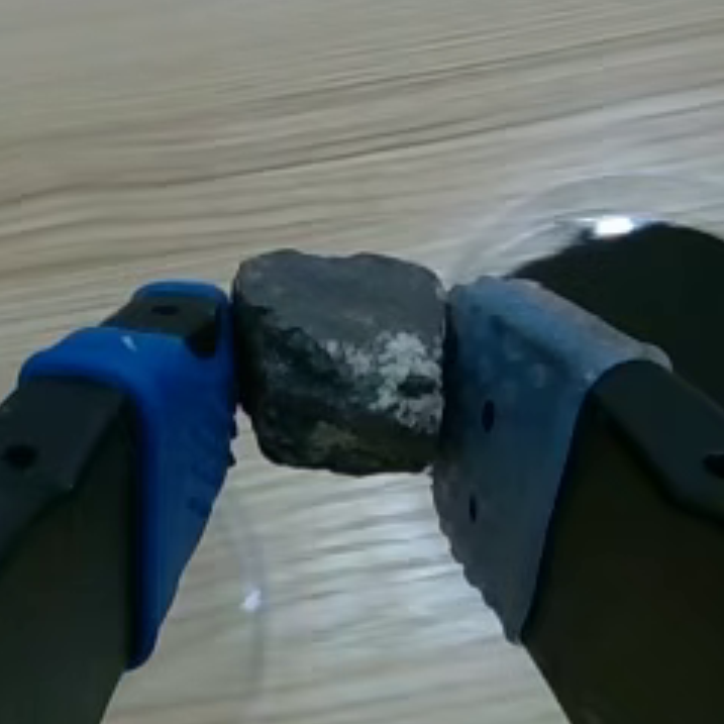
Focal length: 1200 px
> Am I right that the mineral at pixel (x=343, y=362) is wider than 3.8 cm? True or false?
False.
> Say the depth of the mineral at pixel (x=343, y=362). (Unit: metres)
0.128 m.
